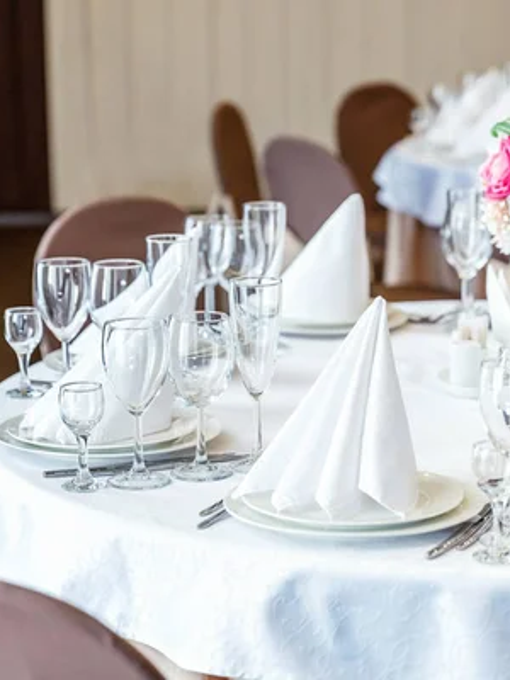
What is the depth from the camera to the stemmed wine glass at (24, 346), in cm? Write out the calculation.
Edges: (23, 306), (23, 398)
True span across the view ≈ 14.0 cm
Apparent span = 398 − 306 = 92 px
Focal length ≈ 1570 px
Depth = focal length × true span / apparent span = 1570 × 14.0 / 92 = 238.9 cm
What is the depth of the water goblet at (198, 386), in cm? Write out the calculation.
Edges: (201, 310), (201, 481)
True span across the view ≈ 21.3 cm
Apparent span = 481 − 310 = 171 px
Depth = focal length × true span / apparent span = 1570 × 21.3 / 171 = 195.6 cm
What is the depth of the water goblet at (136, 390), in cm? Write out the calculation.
Edges: (134, 317), (137, 489)
True span across the view ≈ 21.4 cm
Apparent span = √((137 − 134)² + (489 − 317)²) = 172 px
Depth = focal length × true span / apparent span = 1570 × 21.4 / 172 = 195.3 cm
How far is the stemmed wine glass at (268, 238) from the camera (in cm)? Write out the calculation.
Edges: (264, 200), (264, 276)
True span across the view ≈ 13.7 cm
Apparent span = 276 − 200 = 76 px
Depth = focal length × true span / apparent span = 1570 × 13.7 / 76 = 283.0 cm
